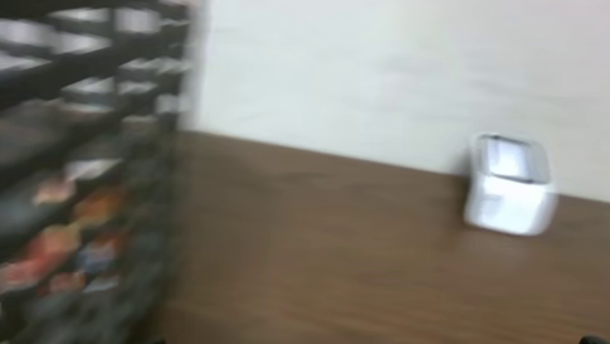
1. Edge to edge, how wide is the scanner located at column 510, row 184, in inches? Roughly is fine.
4 inches
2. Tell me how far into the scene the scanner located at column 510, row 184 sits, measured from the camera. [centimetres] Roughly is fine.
48 centimetres
